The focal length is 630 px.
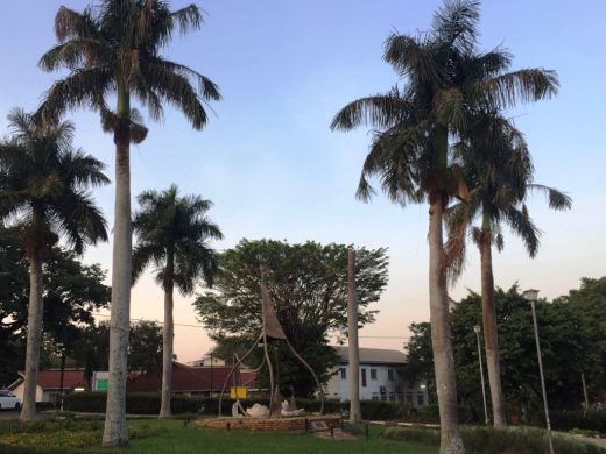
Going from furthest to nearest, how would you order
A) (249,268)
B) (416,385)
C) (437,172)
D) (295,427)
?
1. (416,385)
2. (249,268)
3. (295,427)
4. (437,172)

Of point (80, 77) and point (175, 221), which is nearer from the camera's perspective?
point (80, 77)

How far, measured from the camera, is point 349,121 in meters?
19.2

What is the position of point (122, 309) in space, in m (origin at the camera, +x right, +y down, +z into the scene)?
(-5.06, 2.31, 17.45)

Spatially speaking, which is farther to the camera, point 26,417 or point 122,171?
point 26,417

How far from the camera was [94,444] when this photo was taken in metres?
17.1

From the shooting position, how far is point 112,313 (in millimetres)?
17481

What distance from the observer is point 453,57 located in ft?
62.4

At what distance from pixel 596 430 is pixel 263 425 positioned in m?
18.8

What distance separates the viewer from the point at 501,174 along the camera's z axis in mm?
19510

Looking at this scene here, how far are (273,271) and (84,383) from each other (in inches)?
1198

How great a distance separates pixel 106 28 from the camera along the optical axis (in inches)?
748

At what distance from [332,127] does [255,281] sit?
24.6m

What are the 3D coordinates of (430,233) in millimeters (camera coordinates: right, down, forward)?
(3598, 182, 17929)

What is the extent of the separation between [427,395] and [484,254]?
45.1 meters

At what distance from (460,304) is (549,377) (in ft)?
22.6

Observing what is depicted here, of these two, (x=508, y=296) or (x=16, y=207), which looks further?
(x=508, y=296)

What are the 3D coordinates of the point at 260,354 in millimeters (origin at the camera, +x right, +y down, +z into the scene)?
(-2974, 8902, 43723)

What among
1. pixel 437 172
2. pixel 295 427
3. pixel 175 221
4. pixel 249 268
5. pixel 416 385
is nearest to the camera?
pixel 437 172

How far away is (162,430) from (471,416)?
70.6ft

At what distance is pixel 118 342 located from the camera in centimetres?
1716

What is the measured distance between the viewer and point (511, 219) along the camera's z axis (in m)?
28.5

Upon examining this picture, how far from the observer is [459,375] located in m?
38.0
